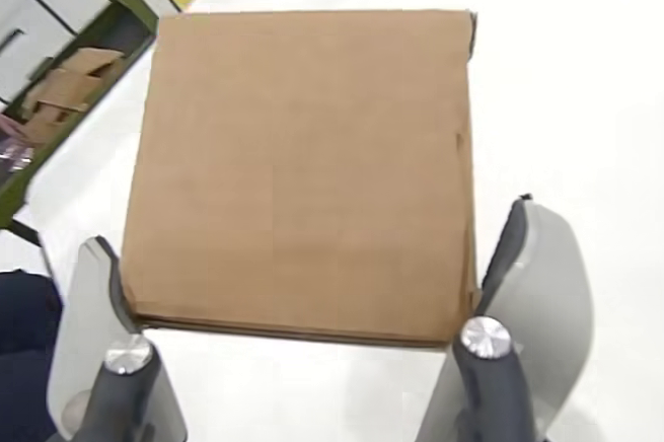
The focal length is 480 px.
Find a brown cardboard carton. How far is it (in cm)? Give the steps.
Pixel: (302, 157)
Opposite edges: (132, 179), (472, 179)
Apparent size = 472 − 132 = 340 px
Actual size ≈ 8.1 cm
Depth = focal length × actual size / apparent size = 480 × 8.1 / 340 = 11.4 cm
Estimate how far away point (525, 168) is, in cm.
28.2
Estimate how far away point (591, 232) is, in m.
0.249
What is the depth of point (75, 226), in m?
0.474
